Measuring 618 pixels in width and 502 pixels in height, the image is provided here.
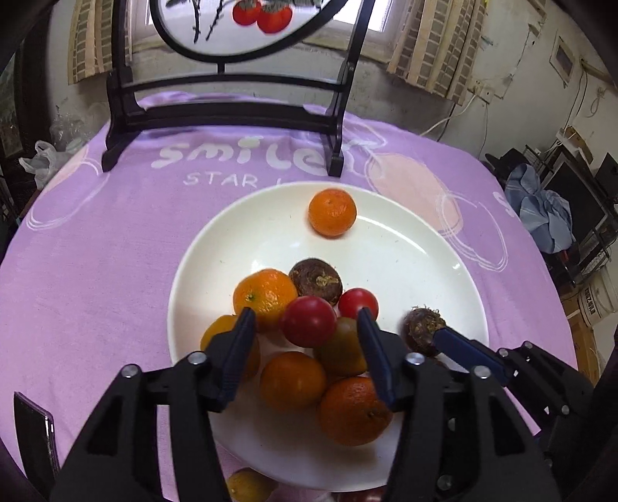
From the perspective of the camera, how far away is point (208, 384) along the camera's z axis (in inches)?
2.63

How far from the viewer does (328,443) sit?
11.7 cm

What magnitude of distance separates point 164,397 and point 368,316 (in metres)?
0.096

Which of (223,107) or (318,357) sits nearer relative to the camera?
(318,357)

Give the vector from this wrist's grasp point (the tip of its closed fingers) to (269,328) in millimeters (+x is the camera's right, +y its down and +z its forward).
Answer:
(-22, 11, 9)

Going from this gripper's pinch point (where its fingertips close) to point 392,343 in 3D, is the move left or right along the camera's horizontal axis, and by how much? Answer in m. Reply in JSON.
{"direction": "right", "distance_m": 0.037}

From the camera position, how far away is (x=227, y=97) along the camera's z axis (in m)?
0.378

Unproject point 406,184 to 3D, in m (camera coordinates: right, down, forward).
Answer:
(0.144, -0.099, 0.309)

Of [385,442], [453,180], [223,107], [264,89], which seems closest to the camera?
[385,442]

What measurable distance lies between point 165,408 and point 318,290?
0.140m

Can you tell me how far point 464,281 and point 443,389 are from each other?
168 mm

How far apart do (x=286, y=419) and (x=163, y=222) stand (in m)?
0.201

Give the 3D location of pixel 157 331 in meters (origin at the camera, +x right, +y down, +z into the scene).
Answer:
(-0.110, 0.058, 0.145)

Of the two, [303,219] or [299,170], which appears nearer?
[303,219]

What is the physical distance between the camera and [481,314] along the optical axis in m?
0.169

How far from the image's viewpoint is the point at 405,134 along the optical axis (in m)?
0.412

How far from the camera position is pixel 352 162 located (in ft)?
1.065

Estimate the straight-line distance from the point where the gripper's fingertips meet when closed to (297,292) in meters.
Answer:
0.033

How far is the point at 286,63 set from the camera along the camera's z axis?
2.217ft

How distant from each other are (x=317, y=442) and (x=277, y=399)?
0.047 metres

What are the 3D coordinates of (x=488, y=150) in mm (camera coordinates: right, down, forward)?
(997, -563, 917)

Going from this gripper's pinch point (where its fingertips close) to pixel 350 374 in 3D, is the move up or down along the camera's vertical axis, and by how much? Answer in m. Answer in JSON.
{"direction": "down", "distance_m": 0.037}

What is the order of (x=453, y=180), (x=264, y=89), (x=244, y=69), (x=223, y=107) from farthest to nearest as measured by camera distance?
(x=264, y=89), (x=244, y=69), (x=453, y=180), (x=223, y=107)

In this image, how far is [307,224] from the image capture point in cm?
22.3

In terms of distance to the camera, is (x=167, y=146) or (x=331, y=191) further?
(x=167, y=146)

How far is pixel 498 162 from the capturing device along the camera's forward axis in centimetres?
81.9

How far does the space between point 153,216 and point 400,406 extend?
0.814 feet
